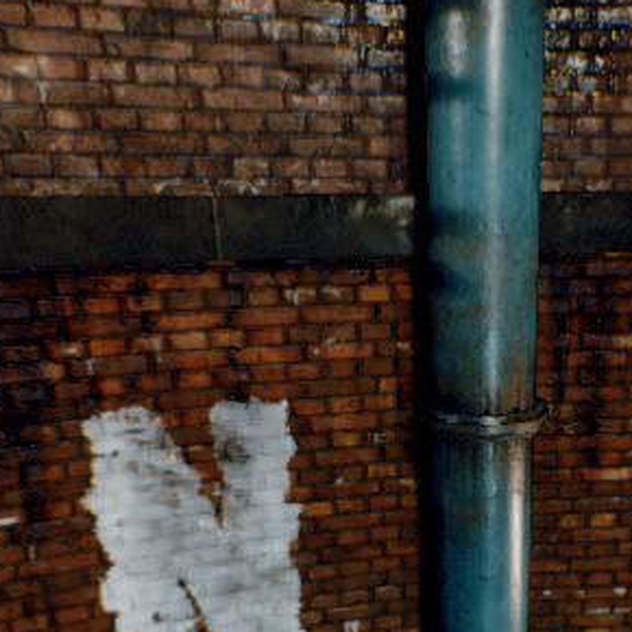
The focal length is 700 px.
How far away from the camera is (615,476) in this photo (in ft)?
11.6

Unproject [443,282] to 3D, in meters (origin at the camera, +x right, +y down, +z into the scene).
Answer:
(0.55, -0.13, 2.99)

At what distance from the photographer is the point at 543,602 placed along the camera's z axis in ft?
12.0

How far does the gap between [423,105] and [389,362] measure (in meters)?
1.20

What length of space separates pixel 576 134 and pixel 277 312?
5.43 feet

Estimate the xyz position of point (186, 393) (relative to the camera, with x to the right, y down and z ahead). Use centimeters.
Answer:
(-59, 39, 346)

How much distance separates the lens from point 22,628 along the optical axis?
3.39 metres

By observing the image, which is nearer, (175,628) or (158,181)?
(158,181)

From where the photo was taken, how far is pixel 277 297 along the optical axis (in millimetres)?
3464

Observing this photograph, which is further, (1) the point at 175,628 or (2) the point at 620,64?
(1) the point at 175,628

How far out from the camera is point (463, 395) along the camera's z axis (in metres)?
2.98

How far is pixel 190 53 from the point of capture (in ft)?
10.9

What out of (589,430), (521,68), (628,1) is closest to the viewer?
(521,68)

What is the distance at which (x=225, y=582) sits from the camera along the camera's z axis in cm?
359

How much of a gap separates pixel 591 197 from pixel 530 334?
31.4 inches

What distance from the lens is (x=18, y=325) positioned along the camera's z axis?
329cm

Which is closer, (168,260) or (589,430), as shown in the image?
(168,260)

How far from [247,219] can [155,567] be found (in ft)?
5.78

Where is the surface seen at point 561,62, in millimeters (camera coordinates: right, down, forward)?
(1150, -1148, 3338)

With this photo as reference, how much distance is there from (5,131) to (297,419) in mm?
1680

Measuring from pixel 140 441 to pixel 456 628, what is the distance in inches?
69.6

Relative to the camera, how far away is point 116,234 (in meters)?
3.24

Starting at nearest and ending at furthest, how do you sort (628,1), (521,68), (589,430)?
(521,68) < (628,1) < (589,430)
